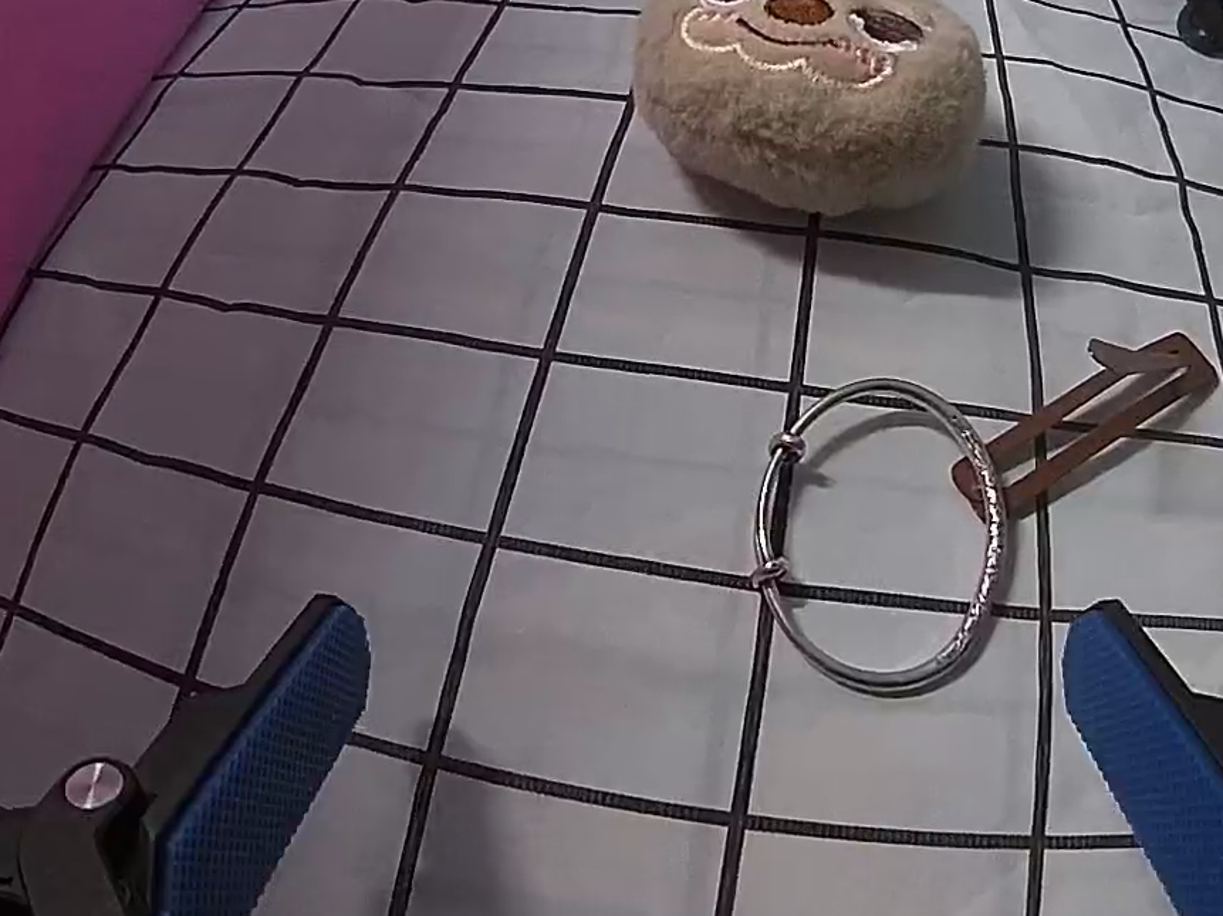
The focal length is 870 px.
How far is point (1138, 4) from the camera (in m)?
0.254
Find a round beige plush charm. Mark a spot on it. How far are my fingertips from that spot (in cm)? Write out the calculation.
Where the fingertips would meet: pixel (718, 589), depth ≈ 13.1 cm
Round beige plush charm: pixel (816, 87), depth ≈ 15.4 cm
Forward = object depth − fingertip depth = 15.4 − 13.1 = 2.3 cm
Right of the fingertips ≈ 1.8 cm
Down from the fingertips ≈ -8.5 cm
Distance = √(forward² + right² + down²) = √(2.3² + 1.8² + (-8.5)²) = 9.0 cm
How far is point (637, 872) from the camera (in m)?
0.112
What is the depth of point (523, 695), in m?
0.127
